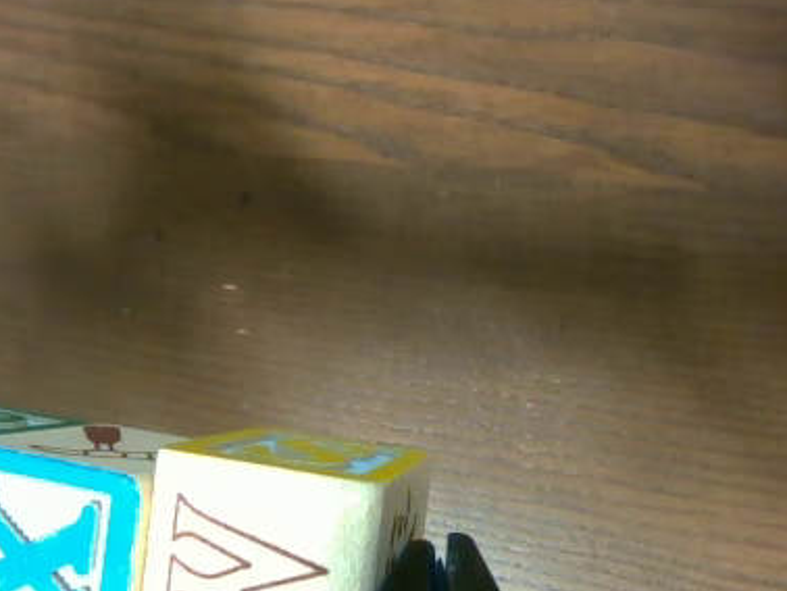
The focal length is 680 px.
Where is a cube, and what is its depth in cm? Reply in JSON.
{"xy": [290, 512], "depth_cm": 8.2}
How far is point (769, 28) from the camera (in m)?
0.221
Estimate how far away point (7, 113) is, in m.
0.282
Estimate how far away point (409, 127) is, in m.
0.243
